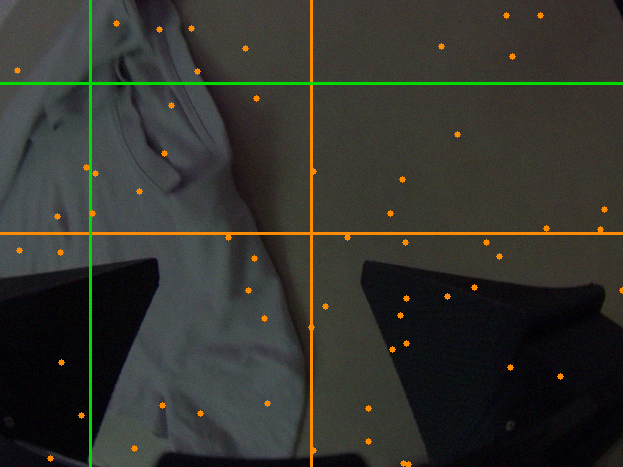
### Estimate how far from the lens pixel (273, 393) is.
0.237 m

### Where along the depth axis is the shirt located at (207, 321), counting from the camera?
0.236 m

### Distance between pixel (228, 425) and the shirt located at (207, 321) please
0.121 m

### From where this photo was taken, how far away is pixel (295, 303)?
0.215 m

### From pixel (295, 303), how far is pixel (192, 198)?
0.100 m

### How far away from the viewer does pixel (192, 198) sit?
0.211 m

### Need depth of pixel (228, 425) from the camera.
0.265 m

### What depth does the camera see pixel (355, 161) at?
0.182 m

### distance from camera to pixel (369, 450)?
0.236 m

